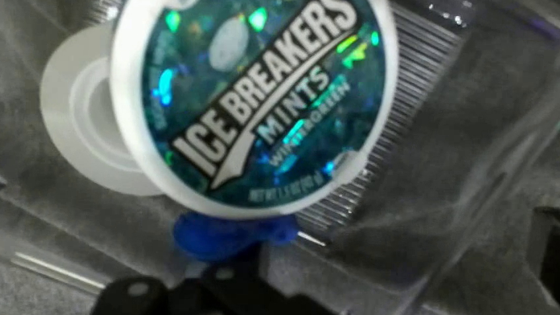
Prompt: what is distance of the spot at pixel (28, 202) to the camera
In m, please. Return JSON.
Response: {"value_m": 0.193}

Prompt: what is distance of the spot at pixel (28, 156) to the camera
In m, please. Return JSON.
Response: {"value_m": 0.186}

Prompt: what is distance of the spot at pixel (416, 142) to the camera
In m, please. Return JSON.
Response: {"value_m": 0.171}

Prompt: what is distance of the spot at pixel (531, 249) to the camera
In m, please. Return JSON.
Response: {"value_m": 0.156}

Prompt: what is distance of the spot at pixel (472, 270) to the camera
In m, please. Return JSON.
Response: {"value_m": 0.190}

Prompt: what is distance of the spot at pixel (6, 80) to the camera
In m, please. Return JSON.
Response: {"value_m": 0.175}

